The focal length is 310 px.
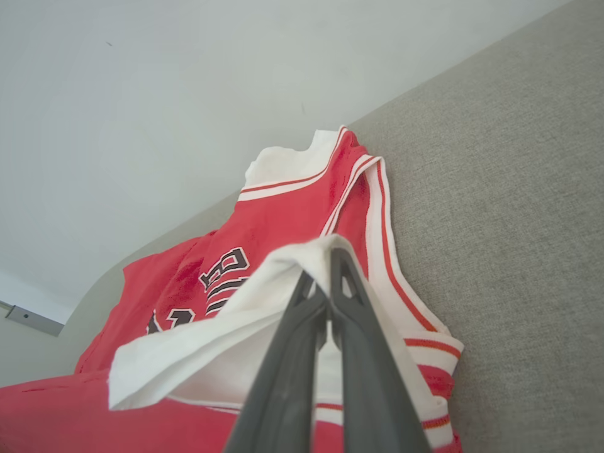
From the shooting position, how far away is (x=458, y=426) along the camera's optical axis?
120mm

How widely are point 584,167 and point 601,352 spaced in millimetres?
104

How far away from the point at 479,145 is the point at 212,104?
47.9cm

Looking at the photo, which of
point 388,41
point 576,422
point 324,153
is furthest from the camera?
point 388,41

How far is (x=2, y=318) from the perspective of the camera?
1.097 meters

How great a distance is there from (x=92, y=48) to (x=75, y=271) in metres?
0.654

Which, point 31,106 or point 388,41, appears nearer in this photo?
point 388,41

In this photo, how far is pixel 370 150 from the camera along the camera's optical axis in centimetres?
30.8

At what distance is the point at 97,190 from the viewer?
743 mm

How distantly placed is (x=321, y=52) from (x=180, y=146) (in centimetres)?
32.0

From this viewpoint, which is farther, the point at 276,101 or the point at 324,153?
the point at 276,101

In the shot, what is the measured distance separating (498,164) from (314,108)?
0.400m

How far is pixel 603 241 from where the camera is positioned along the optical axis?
126 mm

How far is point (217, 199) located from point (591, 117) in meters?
0.646

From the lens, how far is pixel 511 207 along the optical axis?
6.53 inches

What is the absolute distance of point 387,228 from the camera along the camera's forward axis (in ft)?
0.693

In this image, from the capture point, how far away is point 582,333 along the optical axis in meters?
0.111

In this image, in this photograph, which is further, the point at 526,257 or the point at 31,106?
the point at 31,106

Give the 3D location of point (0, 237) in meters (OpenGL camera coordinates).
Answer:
(-0.800, -0.031, -0.897)

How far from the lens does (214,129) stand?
1.981ft

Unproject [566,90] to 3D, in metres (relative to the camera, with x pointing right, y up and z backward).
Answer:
(0.183, 0.096, -0.198)

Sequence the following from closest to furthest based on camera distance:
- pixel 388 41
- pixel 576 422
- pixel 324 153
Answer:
pixel 576 422 < pixel 324 153 < pixel 388 41

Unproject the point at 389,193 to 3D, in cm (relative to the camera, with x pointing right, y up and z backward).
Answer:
(6.7, 2.6, -23.3)
